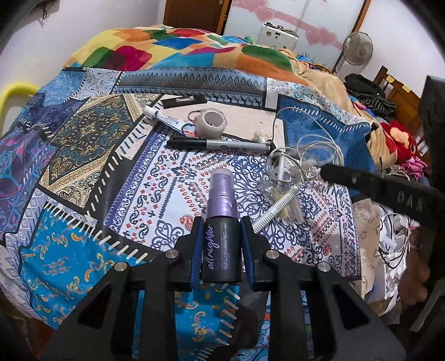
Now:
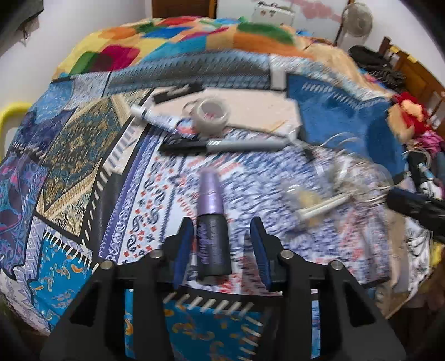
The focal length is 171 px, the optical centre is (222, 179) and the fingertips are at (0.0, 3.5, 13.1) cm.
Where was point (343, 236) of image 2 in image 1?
[314, 232]
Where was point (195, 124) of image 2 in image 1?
[198, 130]
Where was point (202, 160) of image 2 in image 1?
[200, 158]
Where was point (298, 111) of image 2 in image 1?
[284, 129]
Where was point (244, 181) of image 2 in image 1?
[232, 178]
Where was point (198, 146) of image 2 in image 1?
[199, 146]
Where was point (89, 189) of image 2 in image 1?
[99, 170]
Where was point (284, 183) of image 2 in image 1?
[265, 184]
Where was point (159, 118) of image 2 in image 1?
[167, 120]
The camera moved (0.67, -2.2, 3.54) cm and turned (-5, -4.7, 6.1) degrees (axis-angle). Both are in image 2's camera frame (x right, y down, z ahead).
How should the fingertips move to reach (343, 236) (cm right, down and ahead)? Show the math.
In image 1: (314, 232)
Lens distortion: too large to triangulate
Estimated depth ≈ 13.3 cm
Right of the camera ≈ 12.1 cm
Down from the camera ≈ 5.7 cm
From the fingertips = (right, down, depth) − fingertips = (12.1, 5.7, 13.3) − (0.0, 3.5, 13.1) = (12.1, 2.2, 0.2) cm
Between the fingers? no
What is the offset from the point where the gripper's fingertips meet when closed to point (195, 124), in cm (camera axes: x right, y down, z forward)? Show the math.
In image 1: (198, 130)
Lens distortion: small
Corrected for the turn = (198, 130) rotated by (5, 4.7, -6.1) degrees = (206, 116)
Disparity in x = 206 − 195 = 11 px
Pixels from centre = 206 − 222 = -16 px
Depth = (focal length × move right − pixels from centre × move ahead) ÷ disparity = (171 × 0.67 − (-16) × 3.54) ÷ 11 = (114.57 − (-56.64)) ÷ 11 = 171.21 ÷ 11 = 15.6 cm
Right of the camera ≈ -2.5 cm
Down from the camera ≈ -5.2 cm
From the fingertips = (right, down, depth) − fingertips = (-2.5, -5.2, 15.6) − (0.0, 3.5, 13.1) = (-2.5, -8.7, 2.5) cm
Between the fingers? no
